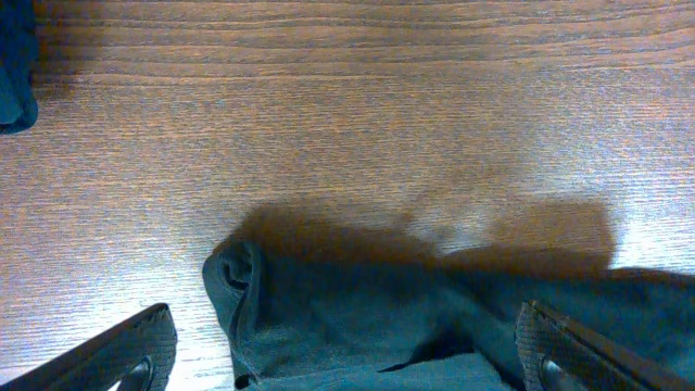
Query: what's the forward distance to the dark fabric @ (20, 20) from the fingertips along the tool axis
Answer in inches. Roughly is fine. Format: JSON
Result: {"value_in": 3}
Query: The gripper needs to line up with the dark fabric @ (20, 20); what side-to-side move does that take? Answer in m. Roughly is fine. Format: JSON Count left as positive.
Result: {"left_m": 0.13}
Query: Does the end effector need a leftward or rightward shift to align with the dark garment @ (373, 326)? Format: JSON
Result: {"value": "right"}
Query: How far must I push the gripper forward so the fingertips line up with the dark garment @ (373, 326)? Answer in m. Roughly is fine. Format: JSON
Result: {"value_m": 0.06}
